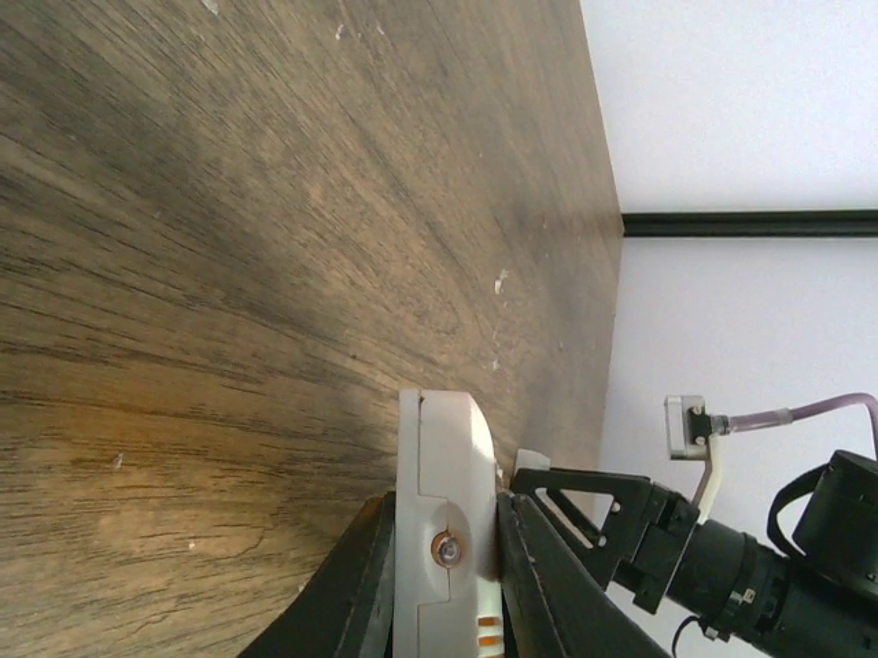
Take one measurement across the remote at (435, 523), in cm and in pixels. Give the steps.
True size: about 1.6 cm
Edges: (395, 523), (494, 523)
Size in pixels = 494 - 395 = 99 px
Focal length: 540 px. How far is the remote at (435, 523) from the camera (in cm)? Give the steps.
Depth = focal length * true size / size in pixels = 540 * 1.6 / 99 = 8.7 cm
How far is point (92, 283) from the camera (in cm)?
9.4
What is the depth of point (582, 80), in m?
0.47
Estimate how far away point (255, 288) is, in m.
0.13
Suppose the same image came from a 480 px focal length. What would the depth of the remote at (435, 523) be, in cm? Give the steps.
Depth = focal length * true size / size in pixels = 480 * 1.6 / 99 = 7.8 cm
